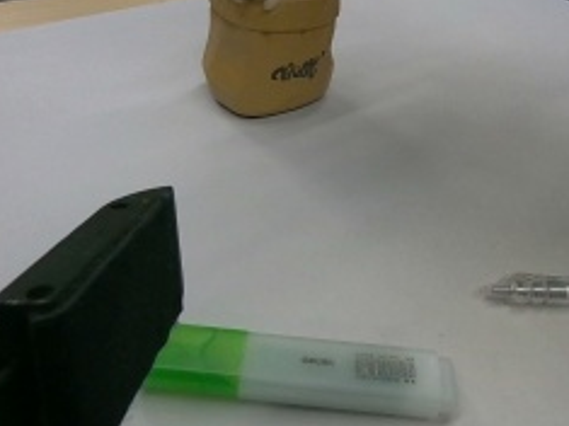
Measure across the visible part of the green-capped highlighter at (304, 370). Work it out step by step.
Actual span ≈ 2.3 cm
Opposite edges: (301, 406), (307, 341)
Apparent span = √((307 − 301)² + (406 − 341)²) = 65 px
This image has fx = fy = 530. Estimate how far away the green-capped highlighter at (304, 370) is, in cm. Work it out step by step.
Depth = focal length × actual span / apparent span = 530 × 2.3 / 65 = 18.8 cm
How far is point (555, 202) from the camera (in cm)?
31.4
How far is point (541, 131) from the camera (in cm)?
37.1
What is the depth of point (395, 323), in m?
0.232
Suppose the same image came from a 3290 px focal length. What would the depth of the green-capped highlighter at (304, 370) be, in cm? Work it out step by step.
Depth = focal length × actual span / apparent span = 3290 × 2.3 / 65 = 116.4 cm
